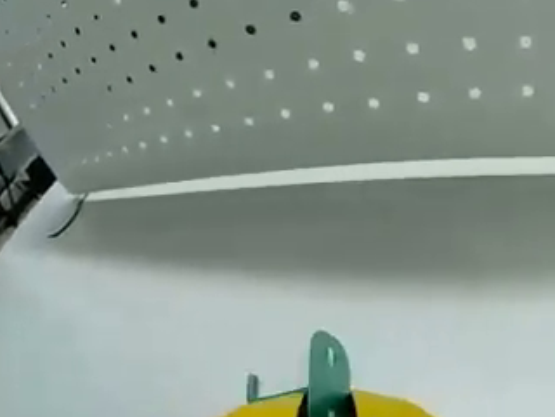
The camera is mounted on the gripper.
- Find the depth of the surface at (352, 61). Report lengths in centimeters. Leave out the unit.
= 16.4
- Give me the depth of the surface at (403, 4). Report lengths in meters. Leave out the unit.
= 0.134
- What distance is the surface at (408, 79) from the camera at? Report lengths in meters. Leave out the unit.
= 0.159
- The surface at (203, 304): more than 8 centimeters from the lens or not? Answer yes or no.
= yes
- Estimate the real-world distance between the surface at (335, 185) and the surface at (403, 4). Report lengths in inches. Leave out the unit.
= 4.5
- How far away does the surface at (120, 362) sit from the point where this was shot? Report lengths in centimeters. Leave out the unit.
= 18.1
